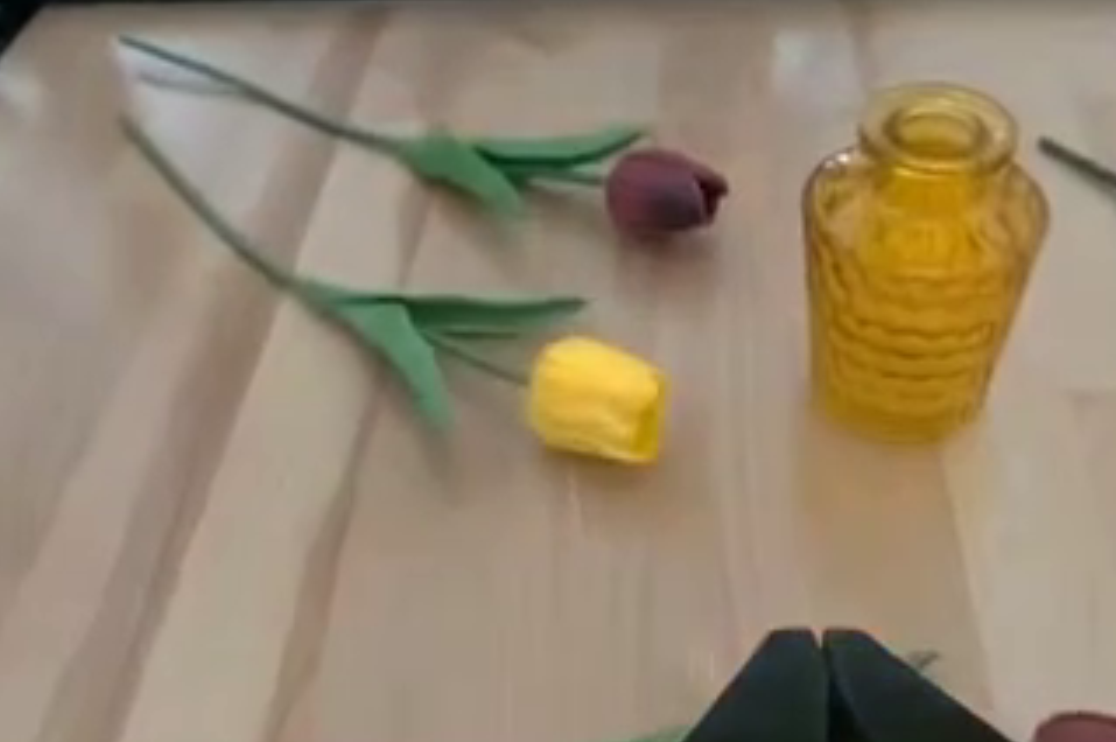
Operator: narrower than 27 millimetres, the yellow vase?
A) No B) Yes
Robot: A) No
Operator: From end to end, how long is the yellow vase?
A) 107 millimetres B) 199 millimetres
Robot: A) 107 millimetres
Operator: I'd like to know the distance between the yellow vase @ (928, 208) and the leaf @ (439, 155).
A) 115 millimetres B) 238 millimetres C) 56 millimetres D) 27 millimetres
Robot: B) 238 millimetres
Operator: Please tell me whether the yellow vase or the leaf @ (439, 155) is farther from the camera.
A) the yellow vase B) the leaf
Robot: B) the leaf
